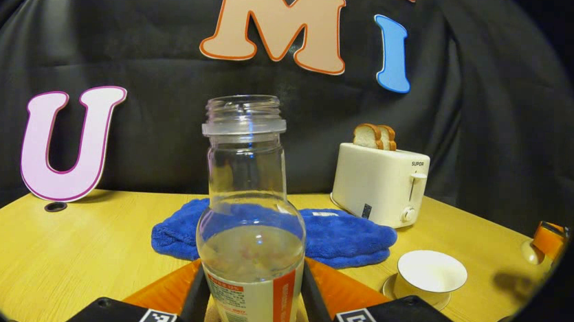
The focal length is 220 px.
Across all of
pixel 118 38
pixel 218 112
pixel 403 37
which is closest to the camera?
pixel 218 112

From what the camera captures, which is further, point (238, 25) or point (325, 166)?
point (325, 166)

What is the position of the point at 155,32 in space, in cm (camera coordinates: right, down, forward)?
(-27.5, -33.3, 34.6)

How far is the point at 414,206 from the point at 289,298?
0.355m

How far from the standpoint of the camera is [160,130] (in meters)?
0.410

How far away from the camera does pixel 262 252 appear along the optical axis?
89 mm

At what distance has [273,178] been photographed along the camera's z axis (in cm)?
9.6

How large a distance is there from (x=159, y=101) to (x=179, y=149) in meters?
0.127

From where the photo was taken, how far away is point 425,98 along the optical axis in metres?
0.617

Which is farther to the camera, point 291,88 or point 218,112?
point 291,88

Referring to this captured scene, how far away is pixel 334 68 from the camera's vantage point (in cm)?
50.1

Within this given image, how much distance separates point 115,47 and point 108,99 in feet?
0.485

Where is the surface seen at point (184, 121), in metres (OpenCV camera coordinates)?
(-0.214, -0.097, 0.423)

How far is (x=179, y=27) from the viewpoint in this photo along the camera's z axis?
0.361 meters

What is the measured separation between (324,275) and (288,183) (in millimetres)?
433

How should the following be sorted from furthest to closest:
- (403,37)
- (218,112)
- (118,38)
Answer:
1. (403,37)
2. (118,38)
3. (218,112)

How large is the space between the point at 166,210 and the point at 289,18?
564mm

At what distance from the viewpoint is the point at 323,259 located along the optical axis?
9.41 inches

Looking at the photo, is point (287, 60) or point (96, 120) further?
point (287, 60)

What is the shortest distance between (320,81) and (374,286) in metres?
0.484

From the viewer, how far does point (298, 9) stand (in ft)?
1.433

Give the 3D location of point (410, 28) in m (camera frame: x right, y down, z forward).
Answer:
(0.469, -0.533, 0.559)

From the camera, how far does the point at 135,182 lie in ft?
1.370
